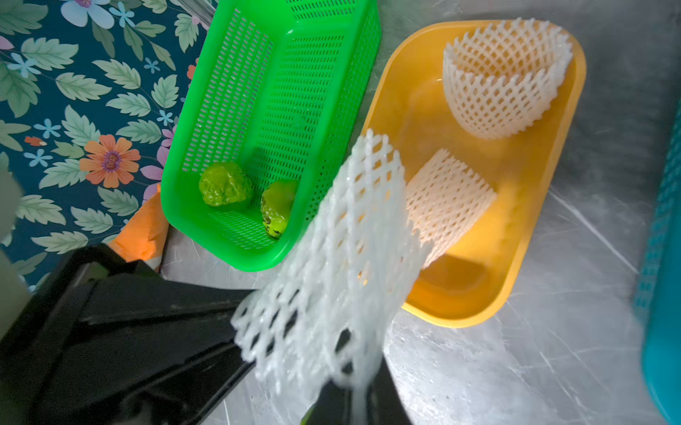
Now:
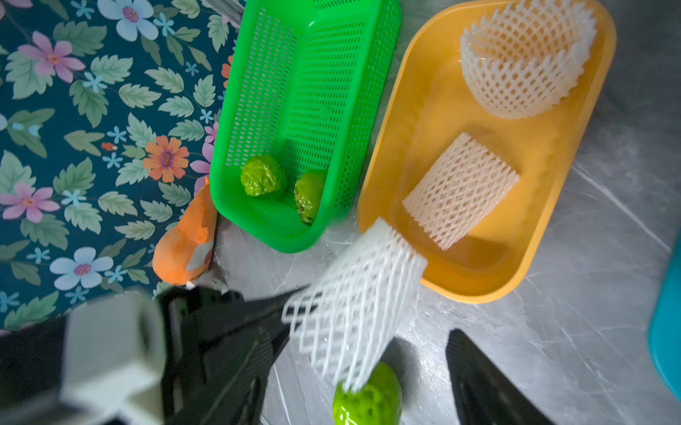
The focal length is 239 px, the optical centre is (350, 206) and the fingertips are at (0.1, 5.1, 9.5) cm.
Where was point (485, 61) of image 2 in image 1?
[468, 75]
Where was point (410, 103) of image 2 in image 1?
[389, 117]
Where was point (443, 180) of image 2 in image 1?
[421, 195]
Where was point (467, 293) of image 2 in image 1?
[445, 316]
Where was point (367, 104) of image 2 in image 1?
[345, 114]
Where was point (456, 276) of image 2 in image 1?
[433, 297]
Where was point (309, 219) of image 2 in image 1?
[276, 232]
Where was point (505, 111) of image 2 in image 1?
[483, 129]
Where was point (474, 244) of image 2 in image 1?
[452, 263]
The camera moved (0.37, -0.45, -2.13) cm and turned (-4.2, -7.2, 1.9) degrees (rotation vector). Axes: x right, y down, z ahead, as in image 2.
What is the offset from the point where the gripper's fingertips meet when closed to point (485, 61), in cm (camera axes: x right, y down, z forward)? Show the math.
Match in image 1: (468, 75)
Lens distortion: small
Corrected for the turn = (468, 75) rotated by (4.2, 7.2, -1.9) degrees = (510, 35)
Parallax in y = 35 - 61 = -26 px
Pixels from centre = 35 - 206 = -171 px
Depth = (focal length * move down - pixels from centre * move ahead) / parallax = (239 * (-0.45) - (-171) * (-2.13)) / (-26) = (-107.55 - 364.23) / (-26) = -471.78 / (-26) = 18.1 cm
Right of the camera: about 10.1 cm
Down from the camera: about -10.3 cm
Offset = (right, down, depth) - fingertips = (10.1, -10.3, 18.1) - (0.1, 5.1, 9.5) = (10.0, -15.4, 8.6) cm
Between the fingers? no
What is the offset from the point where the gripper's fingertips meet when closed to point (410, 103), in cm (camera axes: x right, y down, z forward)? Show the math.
Match in image 1: (389, 117)
Lens distortion: small, but non-square pixels can throw off triangulation
Estimated depth: about 27.4 cm
Right of the camera: about 6.8 cm
Down from the camera: about -11.0 cm
Offset = (right, down, depth) - fingertips = (6.8, -11.0, 27.4) - (0.1, 5.1, 9.5) = (6.7, -16.1, 17.9) cm
Between the fingers? no
